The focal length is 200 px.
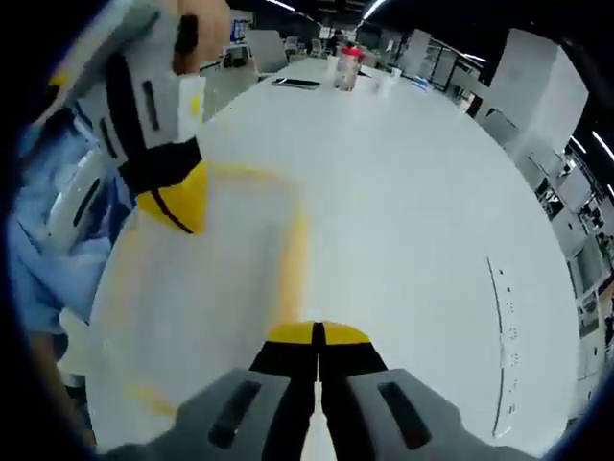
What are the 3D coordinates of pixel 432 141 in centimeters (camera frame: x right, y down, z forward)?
(30.0, -24.3, 43.4)

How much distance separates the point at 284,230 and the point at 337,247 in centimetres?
6.2

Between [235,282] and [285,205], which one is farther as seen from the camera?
[285,205]

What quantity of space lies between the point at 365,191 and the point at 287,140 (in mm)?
171

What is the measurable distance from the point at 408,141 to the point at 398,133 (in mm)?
39

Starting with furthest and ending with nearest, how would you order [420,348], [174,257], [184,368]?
1. [174,257]
2. [420,348]
3. [184,368]

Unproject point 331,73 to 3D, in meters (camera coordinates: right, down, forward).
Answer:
(0.062, -0.769, 0.747)

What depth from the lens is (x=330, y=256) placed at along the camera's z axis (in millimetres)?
214

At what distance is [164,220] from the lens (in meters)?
0.212

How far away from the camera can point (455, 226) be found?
26.7 centimetres

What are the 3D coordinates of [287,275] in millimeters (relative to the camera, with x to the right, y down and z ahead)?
(-31, 41, 197)

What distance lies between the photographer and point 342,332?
0.300 ft

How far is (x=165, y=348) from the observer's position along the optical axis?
13.3 cm

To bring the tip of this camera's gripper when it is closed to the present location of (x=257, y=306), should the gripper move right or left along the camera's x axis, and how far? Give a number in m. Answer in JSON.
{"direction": "left", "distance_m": 0.068}

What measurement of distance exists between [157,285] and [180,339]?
67mm

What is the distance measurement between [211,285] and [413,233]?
0.248m

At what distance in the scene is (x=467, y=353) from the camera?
15.8 centimetres

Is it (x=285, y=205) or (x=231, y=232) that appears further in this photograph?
(x=285, y=205)

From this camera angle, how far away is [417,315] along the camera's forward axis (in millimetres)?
185

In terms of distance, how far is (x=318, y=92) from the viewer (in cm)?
52.7

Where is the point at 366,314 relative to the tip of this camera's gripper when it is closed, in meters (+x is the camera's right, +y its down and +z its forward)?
(0.036, 0.023, 0.055)

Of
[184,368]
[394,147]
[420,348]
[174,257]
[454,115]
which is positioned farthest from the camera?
[454,115]

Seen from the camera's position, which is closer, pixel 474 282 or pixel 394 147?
pixel 474 282

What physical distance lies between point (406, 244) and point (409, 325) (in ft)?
0.327

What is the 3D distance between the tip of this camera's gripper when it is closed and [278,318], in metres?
0.069

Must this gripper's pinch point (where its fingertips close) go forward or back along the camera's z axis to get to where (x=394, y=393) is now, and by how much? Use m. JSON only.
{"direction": "back", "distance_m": 0.080}

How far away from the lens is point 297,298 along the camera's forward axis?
18.5cm
